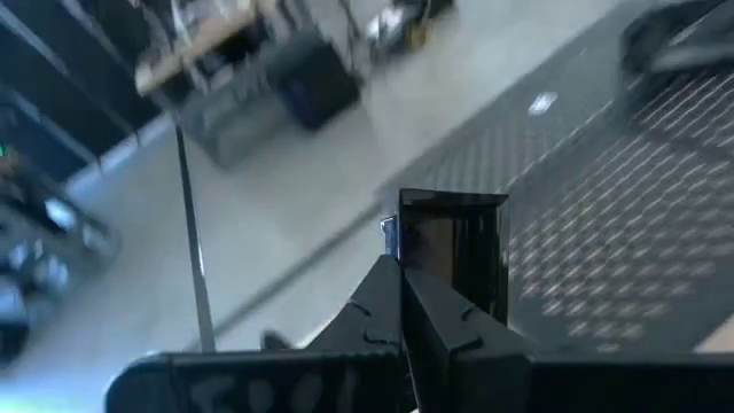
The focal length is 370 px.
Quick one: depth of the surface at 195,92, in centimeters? That's 252.2 centimeters.
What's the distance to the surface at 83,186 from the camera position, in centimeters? Close to 410.6 centimeters.
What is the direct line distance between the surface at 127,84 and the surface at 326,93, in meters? I get 2.303 meters.
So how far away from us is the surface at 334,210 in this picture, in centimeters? Roughly 203.2 centimeters from the viewpoint.
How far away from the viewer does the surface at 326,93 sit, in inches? 100.3 inches, roughly.
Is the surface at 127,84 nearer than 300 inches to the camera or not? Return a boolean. true
